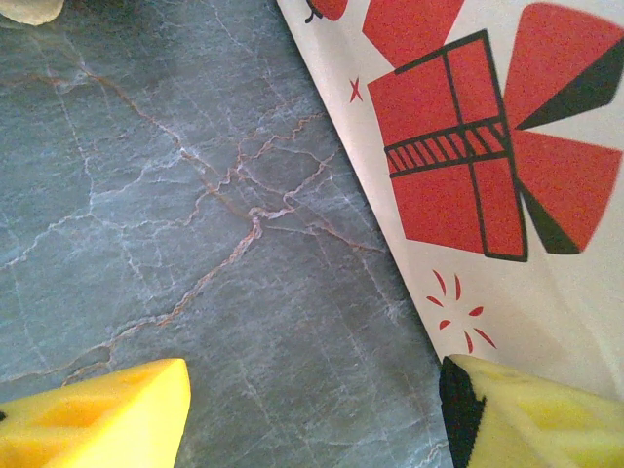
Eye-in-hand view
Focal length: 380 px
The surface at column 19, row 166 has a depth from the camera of 0.102m.
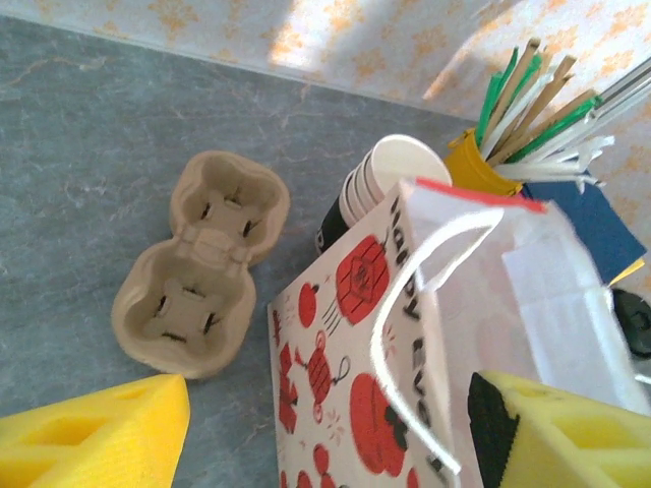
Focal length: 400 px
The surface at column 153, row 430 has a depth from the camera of 0.079m.
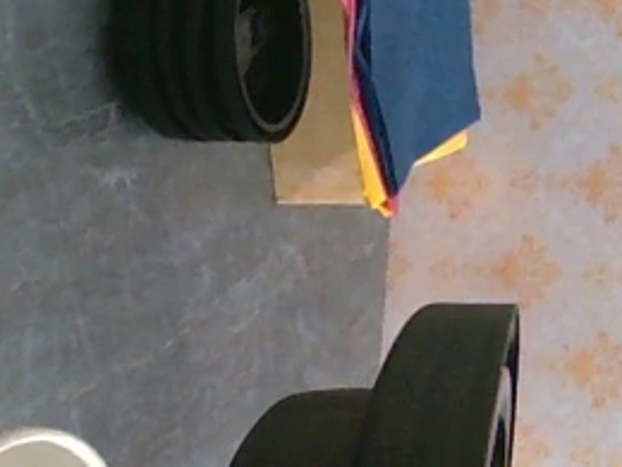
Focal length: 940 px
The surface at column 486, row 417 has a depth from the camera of 0.072m.
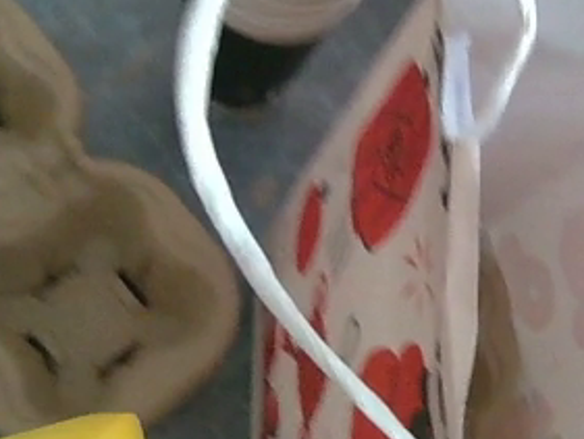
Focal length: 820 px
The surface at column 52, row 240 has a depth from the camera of 0.362m.
